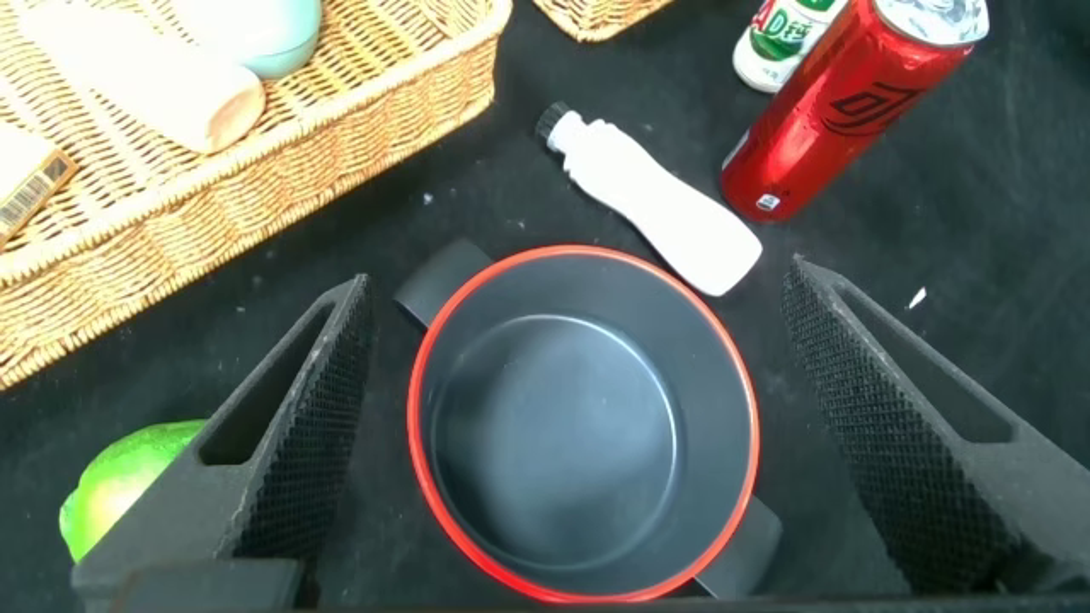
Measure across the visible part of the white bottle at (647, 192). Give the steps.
Real size ~ 14.9 cm
Opposite edges: (552, 108), (743, 277)
Size in pixels = sqrt((743 - 552)**2 + (277 - 108)**2) = 255 px
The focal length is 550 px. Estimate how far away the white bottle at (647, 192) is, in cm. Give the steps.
Depth = focal length * real size / size in pixels = 550 * 14.9 / 255 = 32.1 cm
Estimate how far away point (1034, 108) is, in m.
0.454
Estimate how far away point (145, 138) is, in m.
0.297
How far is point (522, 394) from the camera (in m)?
0.288
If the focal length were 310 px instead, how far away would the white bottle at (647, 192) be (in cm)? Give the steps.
Depth = focal length * real size / size in pixels = 310 * 14.9 / 255 = 18.1 cm
